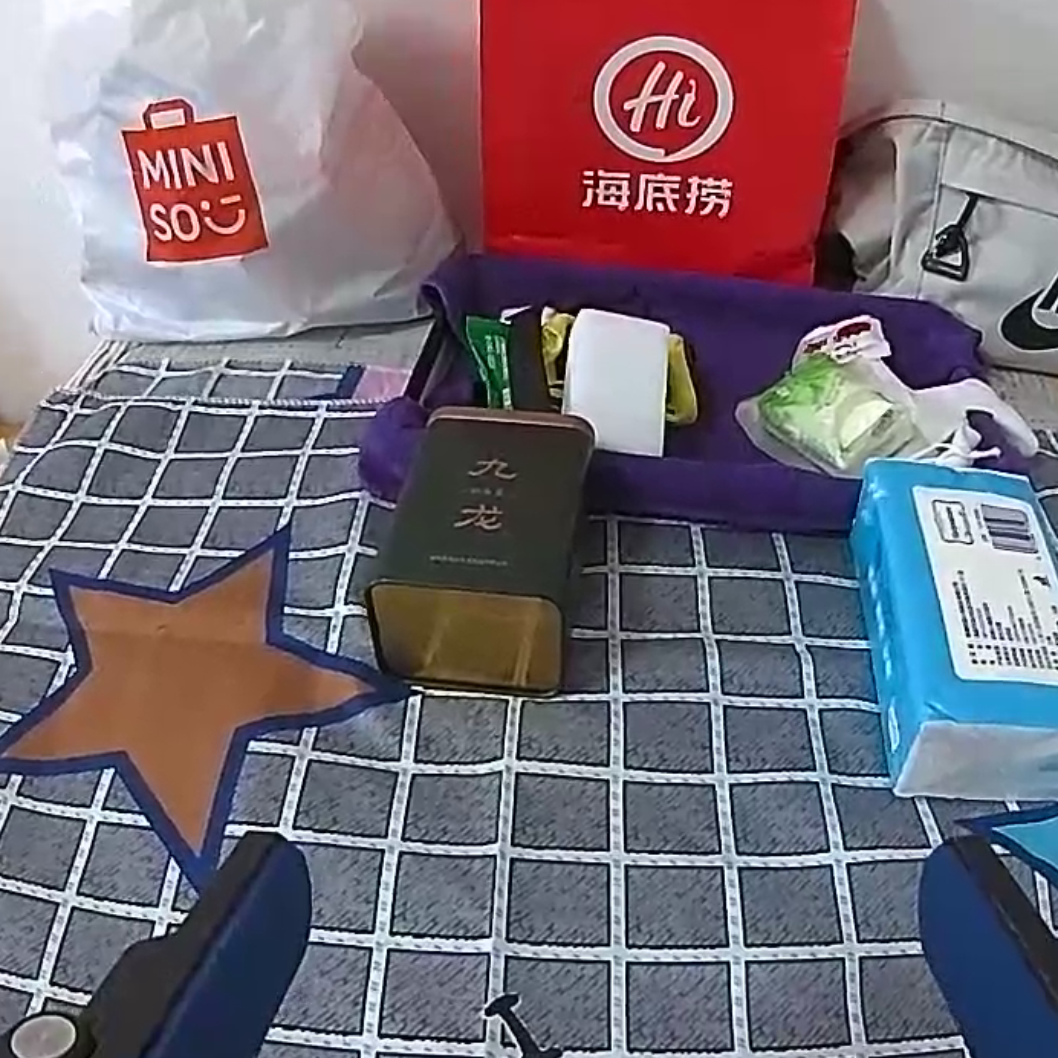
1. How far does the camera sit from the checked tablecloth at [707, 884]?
The depth of the checked tablecloth at [707, 884] is 13.5 inches.
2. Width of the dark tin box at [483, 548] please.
Edge to edge, the dark tin box at [483, 548] spans 3.1 inches.
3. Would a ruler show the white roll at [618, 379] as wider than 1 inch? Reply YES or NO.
YES
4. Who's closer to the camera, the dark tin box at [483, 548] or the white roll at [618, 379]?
Of the dark tin box at [483, 548] and the white roll at [618, 379], the one in front from the camera's view is the dark tin box.
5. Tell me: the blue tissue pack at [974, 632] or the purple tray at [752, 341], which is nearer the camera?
Comparing how far the blue tissue pack at [974, 632] and the purple tray at [752, 341] are from the camera, the nearer is the blue tissue pack.
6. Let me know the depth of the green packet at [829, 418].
The distance between the lens and the green packet at [829, 418] is 19.5 inches.
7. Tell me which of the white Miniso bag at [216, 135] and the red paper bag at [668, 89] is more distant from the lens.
Given the white Miniso bag at [216, 135] and the red paper bag at [668, 89], the farther one from the lens is the red paper bag.
